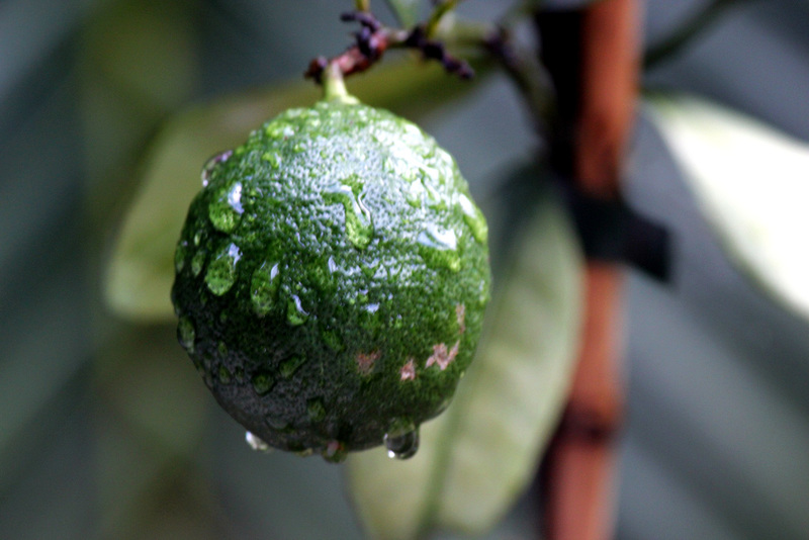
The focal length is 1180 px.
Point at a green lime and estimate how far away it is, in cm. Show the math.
Position in the image: (333, 279)
Opposite edges: (324, 455), (345, 100)
Span in pixels = sqrt((345 - 324)^2 + (455 - 100)^2) = 356 px
Real span: about 4.0 cm
Depth = focal length * real span / span in pixels = 1180 * 4.0 / 356 = 13.3 cm
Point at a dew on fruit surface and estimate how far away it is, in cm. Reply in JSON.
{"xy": [352, 213], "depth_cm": 13.3}
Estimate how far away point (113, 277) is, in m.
0.188
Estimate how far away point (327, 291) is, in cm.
13.1
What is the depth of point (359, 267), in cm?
13.2
